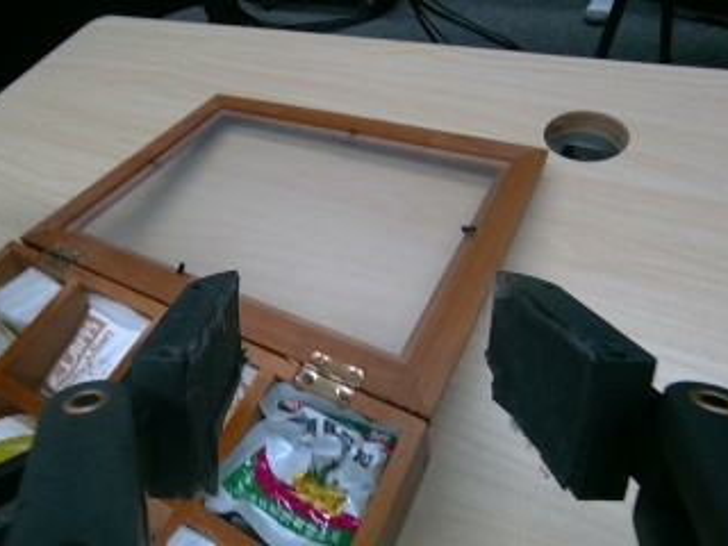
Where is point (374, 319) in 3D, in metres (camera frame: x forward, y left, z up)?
(0.268, -0.005, -0.025)

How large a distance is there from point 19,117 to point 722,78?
0.57 m

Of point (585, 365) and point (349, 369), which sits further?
point (349, 369)

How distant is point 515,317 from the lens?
3.27 inches

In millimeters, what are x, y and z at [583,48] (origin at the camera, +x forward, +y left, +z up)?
(1444, -614, 632)

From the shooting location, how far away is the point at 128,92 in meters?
0.44

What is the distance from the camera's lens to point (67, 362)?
0.771 feet

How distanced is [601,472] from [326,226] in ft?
0.83

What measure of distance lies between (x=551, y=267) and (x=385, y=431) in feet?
0.47

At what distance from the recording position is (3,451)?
0.644 feet

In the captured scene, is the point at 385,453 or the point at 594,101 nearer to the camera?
the point at 385,453

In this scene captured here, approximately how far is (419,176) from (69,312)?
223mm

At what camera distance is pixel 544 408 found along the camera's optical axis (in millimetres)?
78

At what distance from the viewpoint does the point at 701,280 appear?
26.0 centimetres

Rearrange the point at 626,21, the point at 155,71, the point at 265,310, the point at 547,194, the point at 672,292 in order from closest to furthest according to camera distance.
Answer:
the point at 265,310
the point at 672,292
the point at 547,194
the point at 155,71
the point at 626,21

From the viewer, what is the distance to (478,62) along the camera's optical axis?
0.39 meters

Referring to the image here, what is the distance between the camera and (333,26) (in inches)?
66.86
